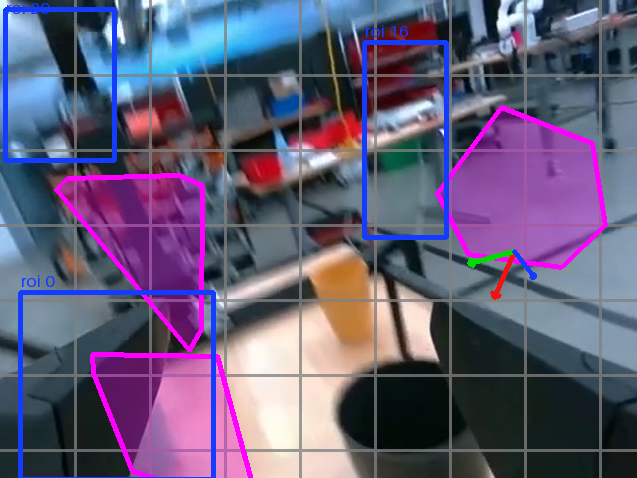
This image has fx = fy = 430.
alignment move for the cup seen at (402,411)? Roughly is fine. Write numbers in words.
eight centimetres right; thirteen centimetres down
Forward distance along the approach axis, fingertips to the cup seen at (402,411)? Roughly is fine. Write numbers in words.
eleven centimetres
